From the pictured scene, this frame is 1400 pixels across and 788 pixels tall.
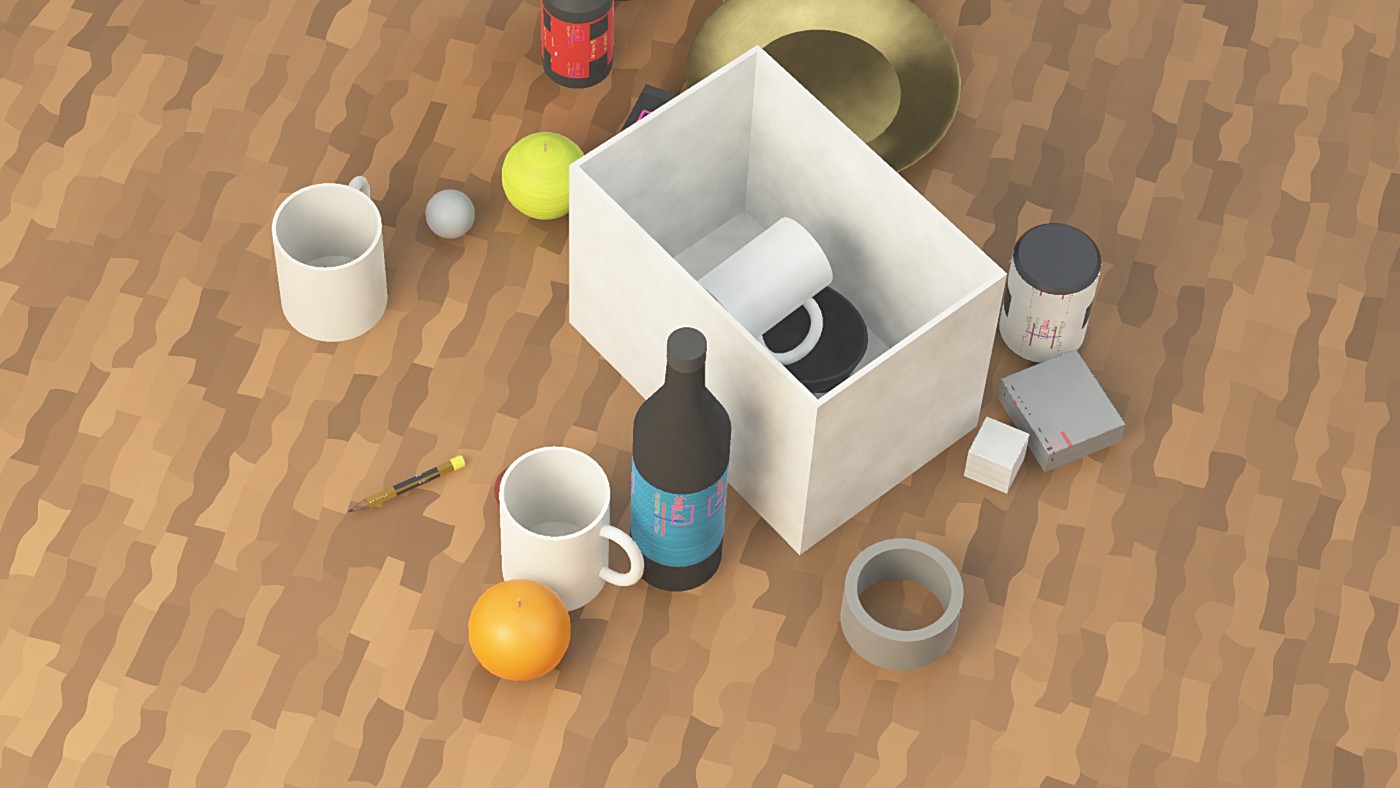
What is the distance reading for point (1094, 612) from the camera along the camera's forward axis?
2.550 m

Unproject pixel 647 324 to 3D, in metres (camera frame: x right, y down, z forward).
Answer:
(-0.043, -0.057, 2.560)

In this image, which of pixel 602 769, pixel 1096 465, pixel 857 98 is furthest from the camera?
pixel 857 98

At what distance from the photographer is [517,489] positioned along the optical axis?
2.507 metres

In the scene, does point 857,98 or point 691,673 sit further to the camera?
point 857,98

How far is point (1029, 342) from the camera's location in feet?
8.728

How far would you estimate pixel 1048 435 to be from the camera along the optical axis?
261.0 centimetres

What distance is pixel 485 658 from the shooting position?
2457 millimetres

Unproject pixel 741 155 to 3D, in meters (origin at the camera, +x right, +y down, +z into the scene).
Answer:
(0.036, -0.205, 2.687)

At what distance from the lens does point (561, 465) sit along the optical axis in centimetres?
250.3

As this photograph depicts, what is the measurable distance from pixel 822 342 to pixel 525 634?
396 mm

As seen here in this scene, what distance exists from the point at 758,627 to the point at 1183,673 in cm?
34.5

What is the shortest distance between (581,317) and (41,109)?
1.778 ft

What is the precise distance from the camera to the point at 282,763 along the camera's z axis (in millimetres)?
2449

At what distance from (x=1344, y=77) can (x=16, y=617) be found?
1.286 metres

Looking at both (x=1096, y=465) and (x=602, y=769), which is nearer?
(x=602, y=769)

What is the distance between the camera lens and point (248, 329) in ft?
8.782
